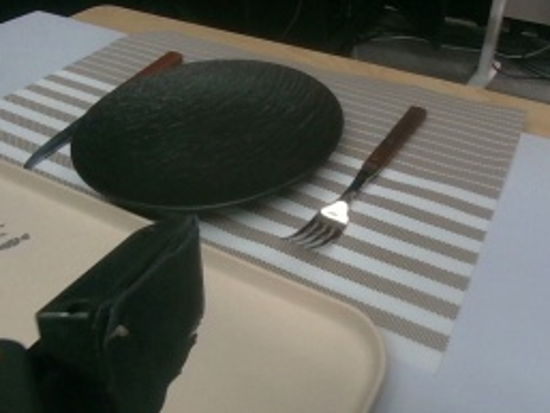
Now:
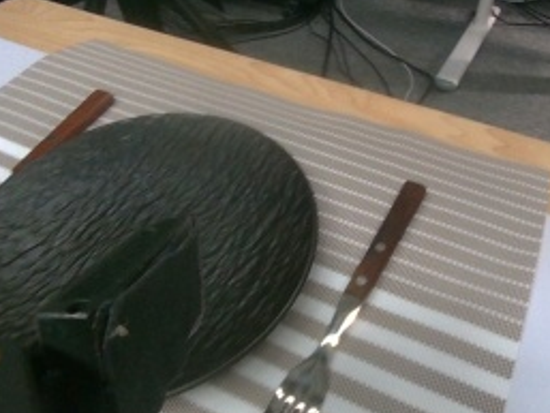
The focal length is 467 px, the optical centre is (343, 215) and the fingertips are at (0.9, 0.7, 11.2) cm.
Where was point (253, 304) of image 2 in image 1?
[291, 161]
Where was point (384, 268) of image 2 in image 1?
[392, 157]
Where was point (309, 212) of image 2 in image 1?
[338, 114]
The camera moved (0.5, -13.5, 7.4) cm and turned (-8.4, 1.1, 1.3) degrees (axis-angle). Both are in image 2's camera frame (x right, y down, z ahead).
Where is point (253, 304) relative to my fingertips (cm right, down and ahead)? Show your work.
In image 1: (291, 161)
Lens distortion: small
Without the rotation = (291, 161) rotated by (8.4, -1.1, -1.3) degrees = (278, 91)
Shift in y = 91 − 304 = -213 px
Pixels from centre = 91 − 215 = -124 px
Depth = (focal length × move down − pixels from centre × move ahead) ÷ shift = (467 × (-13.5) − (-124) × 7.4) ÷ (-213) = (-6304.5 − (-917.6)) ÷ (-213) = -5386.9 ÷ (-213) = 25.3 cm
Right of the camera = (x − centre x) × depth ÷ focal length = (253 − 343) × 25.3 ÷ 467 = -4.9 cm
Down from the camera = (y − centre y) × depth ÷ focal length = (304 − 215) × 25.3 ÷ 467 = 4.8 cm
From the fingertips = (right, down, depth) − fingertips = (-4.9, 4.8, 25.3) − (0.9, 0.7, 11.2) = (-5.8, 4.1, 14.1) cm
Would the fingertips close on that exact spot? no
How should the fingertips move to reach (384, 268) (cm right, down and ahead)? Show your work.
In image 1: (392, 157)
Lens distortion: small
Without the rotation = (392, 157) rotated by (8.4, -1.1, -1.3) degrees = (382, 85)
Shift in y = 85 − 268 = -183 px
Pixels from centre = 85 − 215 = -130 px
Depth = (focal length × move down − pixels from centre × move ahead) ÷ shift = (467 × (-13.5) − (-130) × 7.4) ÷ (-183) = (-6304.5 − (-962)) ÷ (-183) = -5342.5 ÷ (-183) = 29.2 cm
Right of the camera = (x − centre x) × depth ÷ focal length = (384 − 343) × 29.2 ÷ 467 = 2.6 cm
Down from the camera = (y − centre y) × depth ÷ focal length = (268 − 215) × 29.2 ÷ 467 = 3.3 cm
From the fingertips = (right, down, depth) − fingertips = (2.6, 3.3, 29.2) − (0.9, 0.7, 11.2) = (1.7, 2.6, 18.0) cm
Would the fingertips close on that exact spot? no
